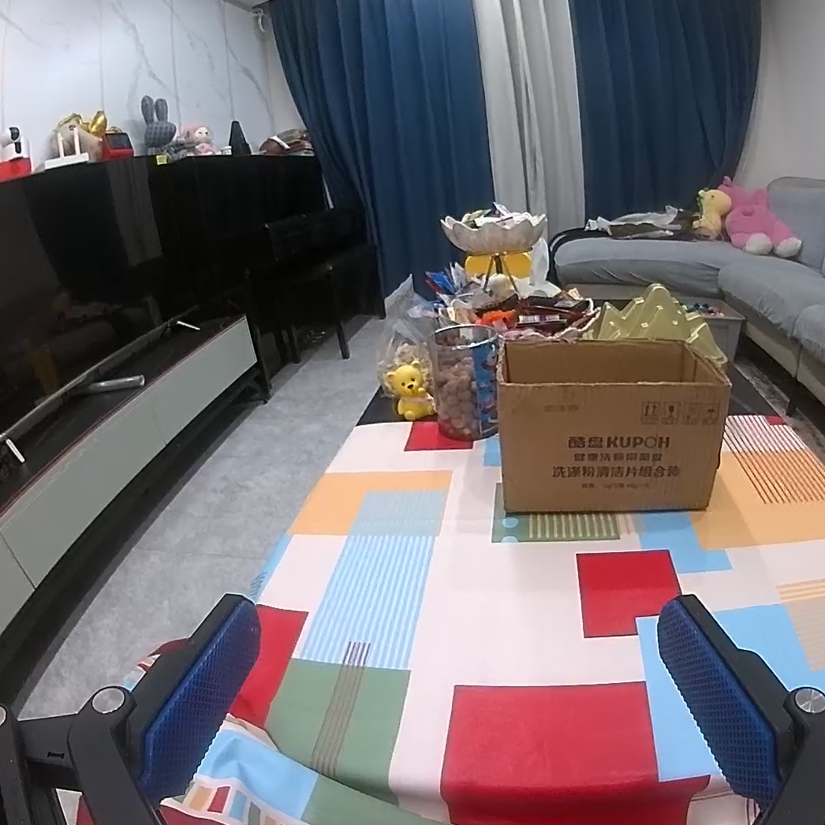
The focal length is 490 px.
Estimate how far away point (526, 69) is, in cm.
209.4
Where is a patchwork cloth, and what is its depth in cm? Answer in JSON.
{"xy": [457, 741], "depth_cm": 31.4}
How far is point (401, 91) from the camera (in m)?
2.202
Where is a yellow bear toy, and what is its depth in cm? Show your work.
Position in the image: (405, 382)
Edges: (399, 366), (419, 418)
Apparent span = sqrt((419 - 399)^2 + (418 - 366)^2) = 56 px
True span ≈ 8.7 cm
Depth = focal length * true span / apparent span = 490 * 8.7 / 56 = 76.1 cm
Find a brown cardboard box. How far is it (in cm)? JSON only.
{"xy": [637, 406], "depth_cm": 44.0}
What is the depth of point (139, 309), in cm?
148.5
